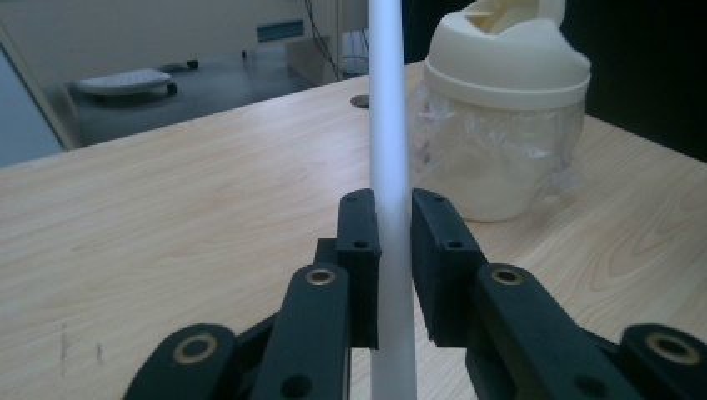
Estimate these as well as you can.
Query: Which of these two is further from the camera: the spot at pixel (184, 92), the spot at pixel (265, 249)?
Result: spot at pixel (184, 92)
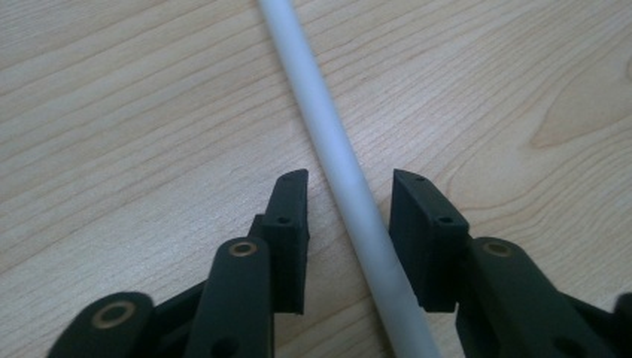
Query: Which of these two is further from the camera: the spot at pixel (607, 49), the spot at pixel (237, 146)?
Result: spot at pixel (607, 49)
